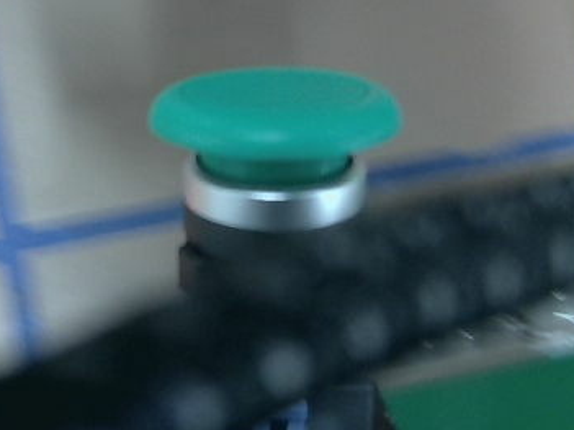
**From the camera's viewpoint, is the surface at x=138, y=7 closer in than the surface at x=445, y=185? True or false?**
True

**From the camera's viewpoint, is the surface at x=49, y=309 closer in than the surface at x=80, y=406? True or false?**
False

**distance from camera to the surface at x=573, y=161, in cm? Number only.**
32.2

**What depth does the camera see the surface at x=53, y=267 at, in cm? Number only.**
28.3

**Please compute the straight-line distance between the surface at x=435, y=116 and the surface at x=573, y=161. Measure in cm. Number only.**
6.3

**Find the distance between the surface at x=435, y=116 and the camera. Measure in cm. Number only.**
30.2

